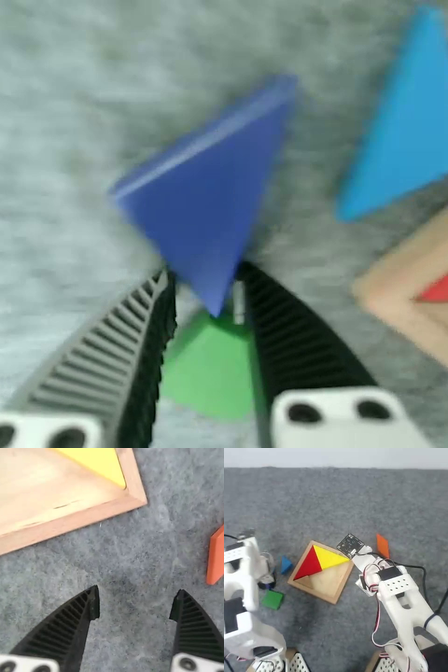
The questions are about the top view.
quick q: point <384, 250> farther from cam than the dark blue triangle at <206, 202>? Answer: Yes
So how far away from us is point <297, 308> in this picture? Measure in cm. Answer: I'd estimate 10.3 centimeters.
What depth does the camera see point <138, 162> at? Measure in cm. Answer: It's roughly 10.4 centimeters from the lens.
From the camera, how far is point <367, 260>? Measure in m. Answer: Roughly 0.124 meters from the viewpoint.
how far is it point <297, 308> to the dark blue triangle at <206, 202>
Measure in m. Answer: The distance is about 0.034 meters.
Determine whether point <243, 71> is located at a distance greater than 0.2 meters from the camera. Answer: No
